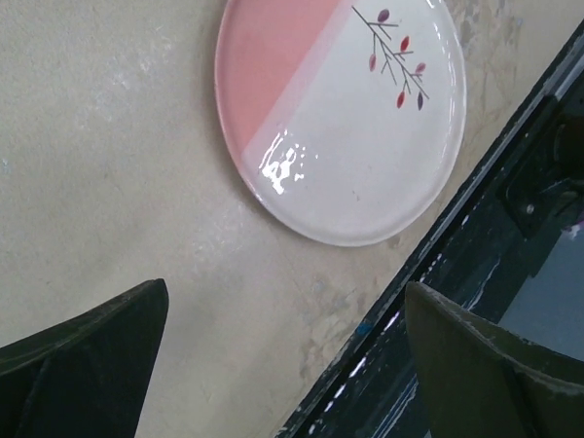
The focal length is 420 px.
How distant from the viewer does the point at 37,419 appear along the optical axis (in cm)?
7.7

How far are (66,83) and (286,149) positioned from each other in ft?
0.415

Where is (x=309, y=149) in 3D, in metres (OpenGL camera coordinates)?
(0.012, 0.046, -0.281)

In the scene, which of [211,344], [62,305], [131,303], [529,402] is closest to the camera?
[529,402]

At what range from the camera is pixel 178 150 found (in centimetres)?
24.2

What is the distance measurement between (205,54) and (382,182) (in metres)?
0.153

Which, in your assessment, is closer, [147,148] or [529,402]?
[529,402]

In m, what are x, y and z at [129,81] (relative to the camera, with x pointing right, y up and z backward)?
(-0.086, 0.073, -0.225)

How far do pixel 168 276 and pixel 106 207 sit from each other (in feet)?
0.172

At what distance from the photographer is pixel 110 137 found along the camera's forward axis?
22.4 centimetres

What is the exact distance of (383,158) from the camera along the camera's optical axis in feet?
1.029

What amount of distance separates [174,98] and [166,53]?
2.4 cm

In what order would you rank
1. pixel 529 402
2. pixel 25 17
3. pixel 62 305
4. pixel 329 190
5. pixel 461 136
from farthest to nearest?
pixel 461 136 > pixel 329 190 > pixel 62 305 > pixel 25 17 > pixel 529 402

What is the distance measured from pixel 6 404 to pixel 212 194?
0.625ft

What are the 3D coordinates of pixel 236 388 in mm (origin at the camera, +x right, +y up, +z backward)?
(-37, -112, -279)

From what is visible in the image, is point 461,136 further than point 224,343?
Yes

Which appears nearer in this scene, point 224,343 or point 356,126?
point 224,343

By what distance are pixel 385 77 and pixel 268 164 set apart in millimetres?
116

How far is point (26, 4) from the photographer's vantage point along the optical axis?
0.652ft

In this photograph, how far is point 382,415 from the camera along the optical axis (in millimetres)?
342

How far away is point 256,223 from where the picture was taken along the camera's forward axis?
0.271 metres

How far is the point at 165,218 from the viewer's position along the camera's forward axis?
243 mm

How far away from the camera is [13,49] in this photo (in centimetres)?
19.8
